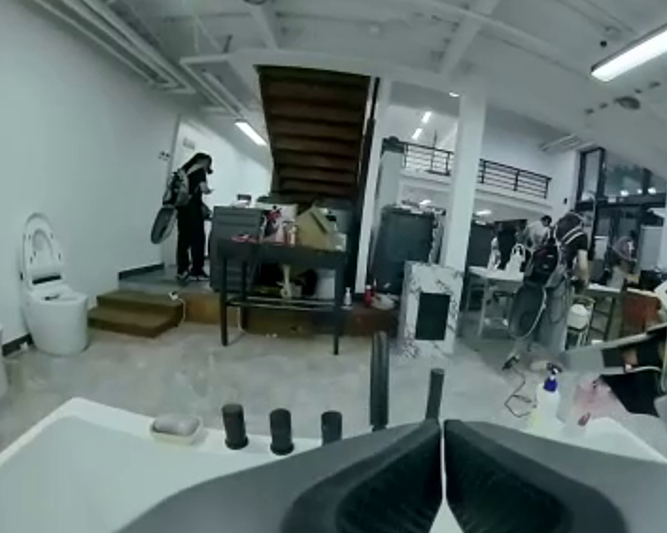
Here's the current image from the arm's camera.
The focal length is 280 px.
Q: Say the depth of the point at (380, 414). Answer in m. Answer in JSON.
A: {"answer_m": 0.318}
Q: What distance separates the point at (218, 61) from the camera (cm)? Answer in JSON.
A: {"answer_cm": 276.4}
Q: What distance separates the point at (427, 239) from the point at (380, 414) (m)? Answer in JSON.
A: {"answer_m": 2.748}
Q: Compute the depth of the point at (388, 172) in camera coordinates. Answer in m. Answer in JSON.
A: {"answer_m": 3.858}
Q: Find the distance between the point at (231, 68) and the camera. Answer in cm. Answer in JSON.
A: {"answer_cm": 312.1}
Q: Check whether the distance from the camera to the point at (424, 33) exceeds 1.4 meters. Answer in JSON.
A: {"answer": true}
